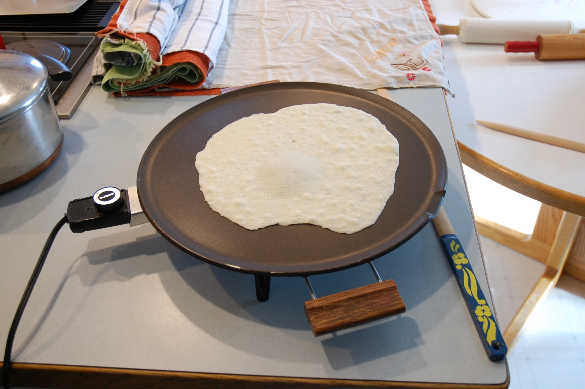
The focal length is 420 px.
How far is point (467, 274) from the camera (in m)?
0.700
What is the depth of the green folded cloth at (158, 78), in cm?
116.3
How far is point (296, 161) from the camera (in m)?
0.782
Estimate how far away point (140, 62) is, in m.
1.115
